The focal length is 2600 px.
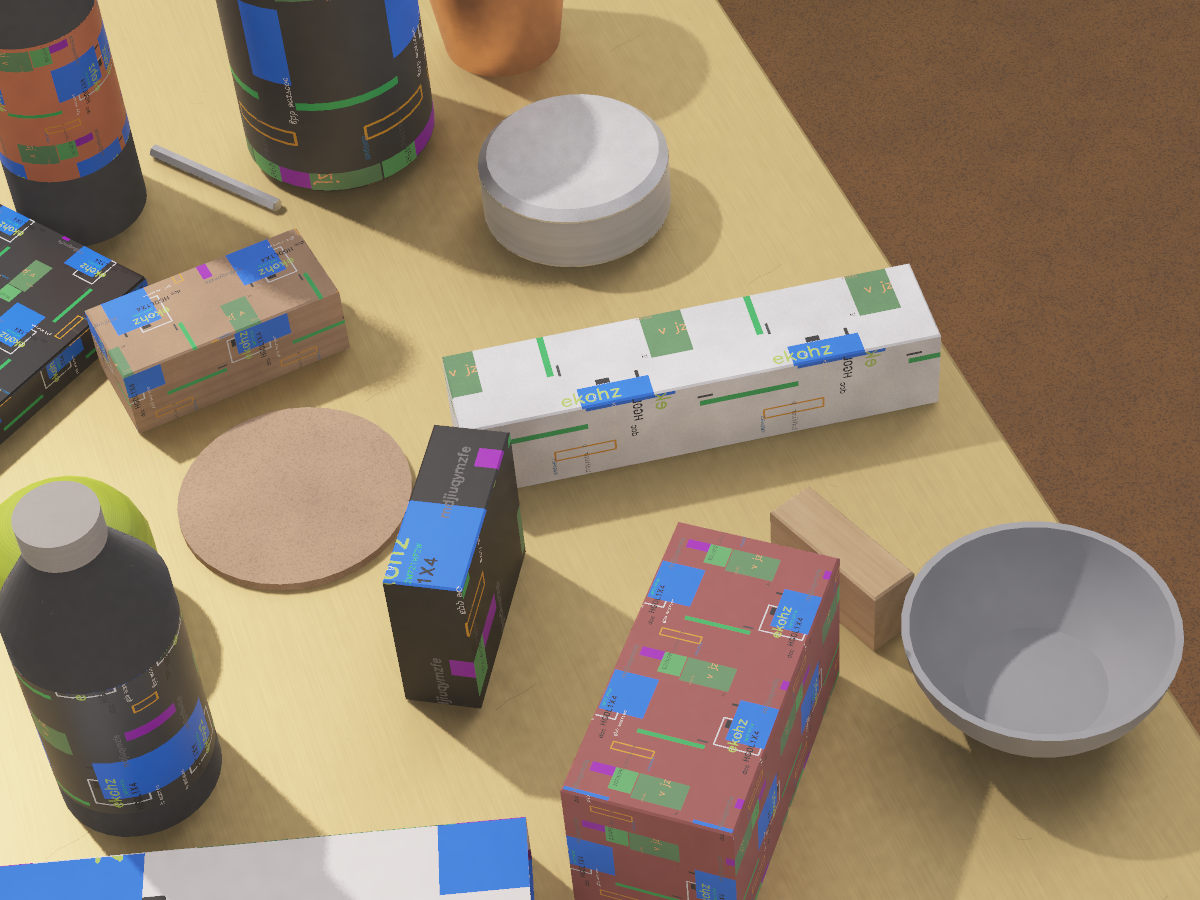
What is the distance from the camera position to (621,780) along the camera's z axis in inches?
34.76

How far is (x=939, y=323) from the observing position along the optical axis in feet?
7.671

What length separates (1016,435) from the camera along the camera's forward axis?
2.241 meters

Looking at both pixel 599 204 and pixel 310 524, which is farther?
pixel 599 204

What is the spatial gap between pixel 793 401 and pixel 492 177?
181mm

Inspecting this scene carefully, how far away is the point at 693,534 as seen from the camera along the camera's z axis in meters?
0.954

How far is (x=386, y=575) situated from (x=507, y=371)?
0.141 m

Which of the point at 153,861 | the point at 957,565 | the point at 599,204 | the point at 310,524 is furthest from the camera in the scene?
the point at 599,204

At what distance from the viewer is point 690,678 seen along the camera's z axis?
0.910 meters

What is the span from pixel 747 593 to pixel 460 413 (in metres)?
0.169

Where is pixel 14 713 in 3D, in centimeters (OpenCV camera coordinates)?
(-22.7, 10.2, 100.8)

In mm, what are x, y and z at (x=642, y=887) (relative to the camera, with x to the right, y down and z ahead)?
(15, 153, 910)

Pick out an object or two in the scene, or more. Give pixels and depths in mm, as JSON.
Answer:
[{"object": "box", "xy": [218, 329], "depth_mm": 1093}]

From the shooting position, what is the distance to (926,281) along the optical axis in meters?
2.375

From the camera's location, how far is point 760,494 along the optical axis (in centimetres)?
105.9

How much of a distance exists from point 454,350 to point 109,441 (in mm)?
152

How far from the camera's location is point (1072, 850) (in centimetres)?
93.5

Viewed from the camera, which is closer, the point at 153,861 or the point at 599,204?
the point at 153,861
